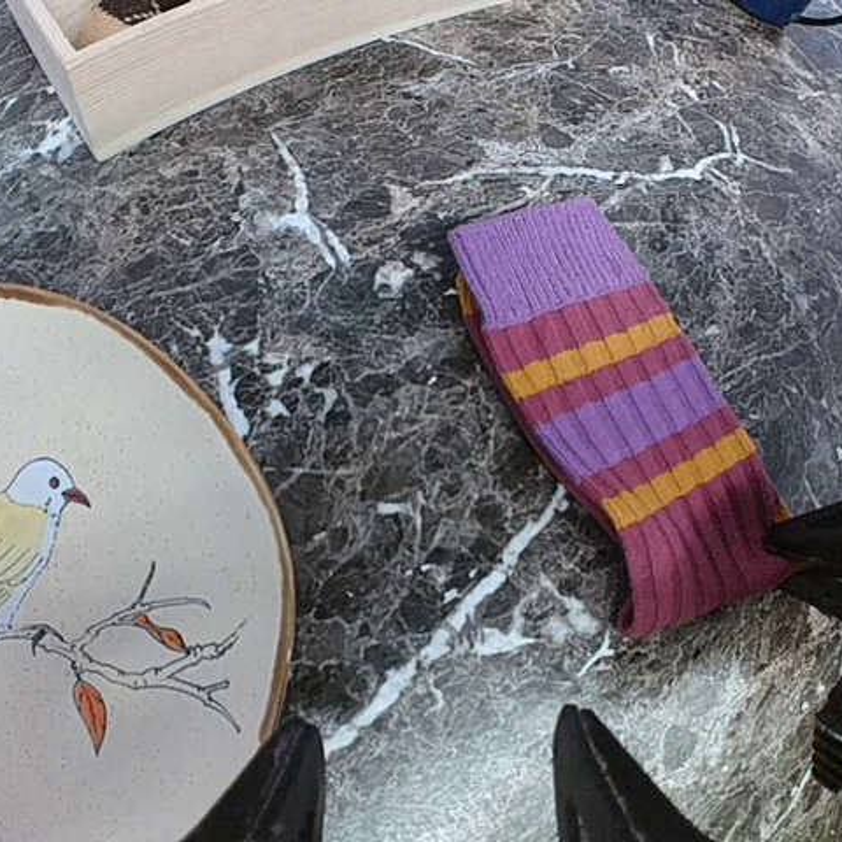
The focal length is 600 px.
What translation vector, in metres, points from the camera to the ribbed cloth sock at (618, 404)? Axes: x forward, y right, z down.
(0.202, 0.067, -0.007)
